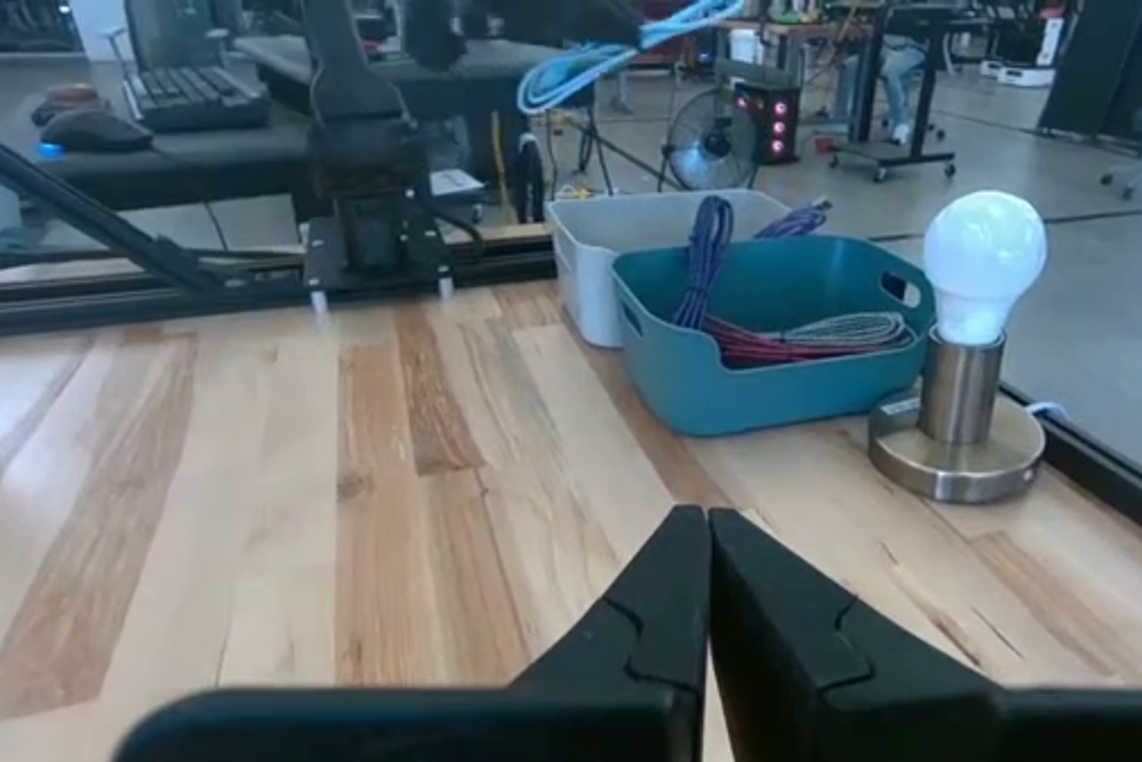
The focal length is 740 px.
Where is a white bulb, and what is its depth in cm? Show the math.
Pixel: (984, 252)
Edges: (985, 193), (985, 344)
Apparent size = 344 - 193 = 151 px
True size ~ 7.6 cm
Depth = focal length * true size / apparent size = 740 * 7.6 / 151 = 37.2 cm
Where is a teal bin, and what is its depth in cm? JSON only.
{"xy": [794, 281], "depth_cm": 55.6}
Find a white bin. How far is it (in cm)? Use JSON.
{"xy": [602, 227], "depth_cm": 63.9}
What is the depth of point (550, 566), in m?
0.354
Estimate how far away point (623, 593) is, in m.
0.076
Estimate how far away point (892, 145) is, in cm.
473.5
